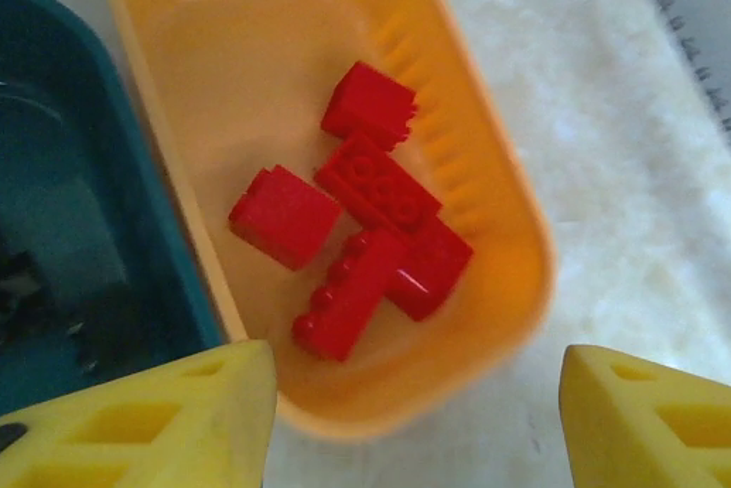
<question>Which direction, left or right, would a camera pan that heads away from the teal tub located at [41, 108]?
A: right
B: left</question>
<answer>A: right</answer>
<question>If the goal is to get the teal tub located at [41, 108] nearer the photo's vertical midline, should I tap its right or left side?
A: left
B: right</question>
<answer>A: left</answer>
